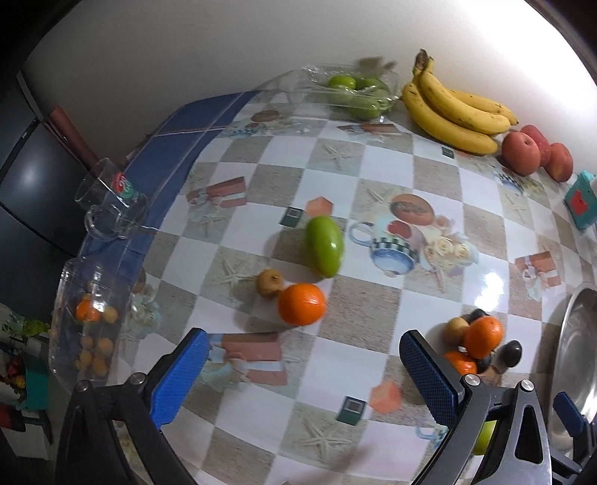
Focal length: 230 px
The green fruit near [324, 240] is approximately 3.2 cm in width.
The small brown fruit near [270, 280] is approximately 2.4 cm in width.
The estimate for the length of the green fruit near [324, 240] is 5.4 cm.
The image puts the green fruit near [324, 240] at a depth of 19.2 cm.
